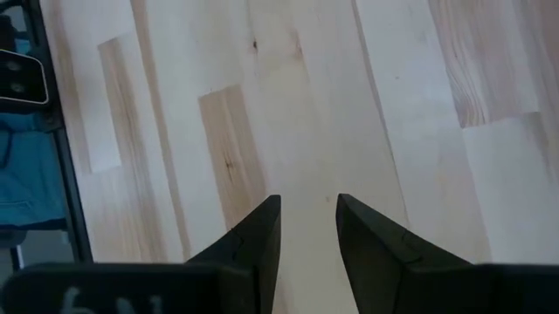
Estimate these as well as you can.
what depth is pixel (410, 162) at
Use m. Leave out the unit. 0.185
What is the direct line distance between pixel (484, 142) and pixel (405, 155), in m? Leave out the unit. 0.046
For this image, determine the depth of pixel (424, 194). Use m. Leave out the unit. 0.184
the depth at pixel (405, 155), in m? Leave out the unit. 0.186
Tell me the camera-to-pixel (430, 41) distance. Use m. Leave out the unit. 0.181
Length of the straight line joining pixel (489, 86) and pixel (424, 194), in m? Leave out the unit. 0.077
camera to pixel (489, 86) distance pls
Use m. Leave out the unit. 0.173
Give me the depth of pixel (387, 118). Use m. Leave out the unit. 0.188
